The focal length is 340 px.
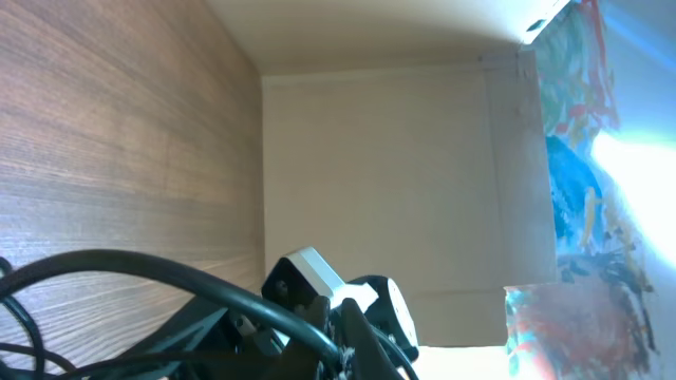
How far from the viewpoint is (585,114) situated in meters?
2.26

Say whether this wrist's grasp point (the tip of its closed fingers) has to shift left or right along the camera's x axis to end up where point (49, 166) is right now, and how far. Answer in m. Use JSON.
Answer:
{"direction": "left", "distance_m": 0.274}

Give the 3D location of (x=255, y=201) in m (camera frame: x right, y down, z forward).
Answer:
(-0.218, 0.027, 0.896)

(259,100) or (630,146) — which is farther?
(630,146)

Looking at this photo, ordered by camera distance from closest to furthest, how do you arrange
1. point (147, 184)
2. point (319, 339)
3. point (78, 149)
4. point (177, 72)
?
point (319, 339) < point (78, 149) < point (147, 184) < point (177, 72)

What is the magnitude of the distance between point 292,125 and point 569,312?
2.26 meters

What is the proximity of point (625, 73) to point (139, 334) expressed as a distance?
117.48 inches

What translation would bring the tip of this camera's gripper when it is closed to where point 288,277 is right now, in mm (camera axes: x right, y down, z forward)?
(-30, 20, 117)

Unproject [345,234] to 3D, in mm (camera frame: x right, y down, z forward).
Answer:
(20, 121, 944)

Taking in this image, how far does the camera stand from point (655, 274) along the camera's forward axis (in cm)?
214.5

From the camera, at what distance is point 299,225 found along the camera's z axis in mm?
961

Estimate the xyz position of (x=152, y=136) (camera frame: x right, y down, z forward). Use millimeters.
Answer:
(-264, -77, 483)

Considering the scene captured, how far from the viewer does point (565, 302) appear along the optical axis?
7.241 feet

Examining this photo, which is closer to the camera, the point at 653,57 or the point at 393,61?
the point at 393,61

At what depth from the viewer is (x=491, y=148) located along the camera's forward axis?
0.92 m

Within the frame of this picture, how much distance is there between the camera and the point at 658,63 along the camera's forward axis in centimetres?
223.0

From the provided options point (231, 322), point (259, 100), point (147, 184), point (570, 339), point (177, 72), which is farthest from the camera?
point (570, 339)

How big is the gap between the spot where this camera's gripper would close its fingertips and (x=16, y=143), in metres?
0.35

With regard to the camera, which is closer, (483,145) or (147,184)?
(147,184)

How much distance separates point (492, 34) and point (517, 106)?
7.84 inches

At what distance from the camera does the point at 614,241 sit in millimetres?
2187

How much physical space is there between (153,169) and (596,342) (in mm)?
2740

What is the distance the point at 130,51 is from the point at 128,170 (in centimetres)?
15.8

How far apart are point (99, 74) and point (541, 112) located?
96.5cm

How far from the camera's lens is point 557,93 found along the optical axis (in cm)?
229.7

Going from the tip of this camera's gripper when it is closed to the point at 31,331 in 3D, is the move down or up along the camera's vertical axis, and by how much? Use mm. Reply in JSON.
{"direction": "down", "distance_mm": 91}

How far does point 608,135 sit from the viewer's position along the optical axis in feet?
7.32
